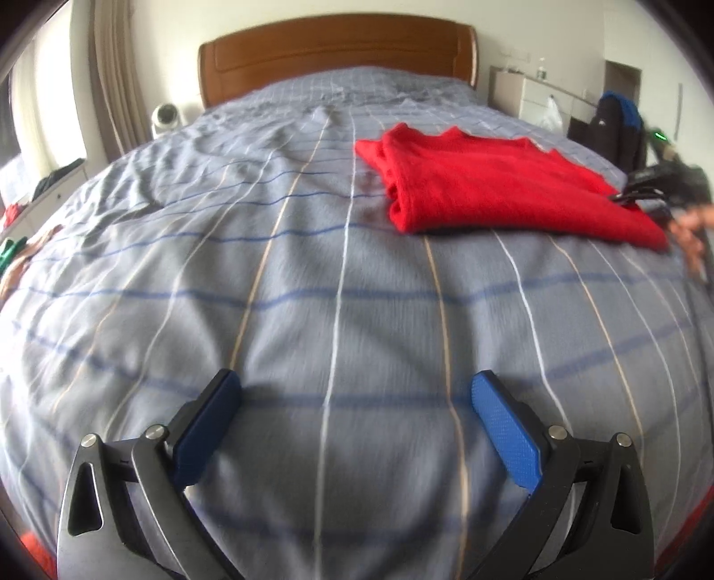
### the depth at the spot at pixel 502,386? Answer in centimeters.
It's roughly 7.9 cm from the lens.

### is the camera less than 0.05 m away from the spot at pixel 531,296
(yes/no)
no

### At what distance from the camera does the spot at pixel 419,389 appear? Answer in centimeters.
About 8.9 cm from the camera.

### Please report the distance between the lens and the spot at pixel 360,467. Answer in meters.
About 0.073 m from the camera.

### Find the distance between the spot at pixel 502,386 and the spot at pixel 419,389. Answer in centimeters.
The distance is about 2.9 cm.

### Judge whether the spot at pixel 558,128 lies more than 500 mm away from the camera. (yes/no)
yes

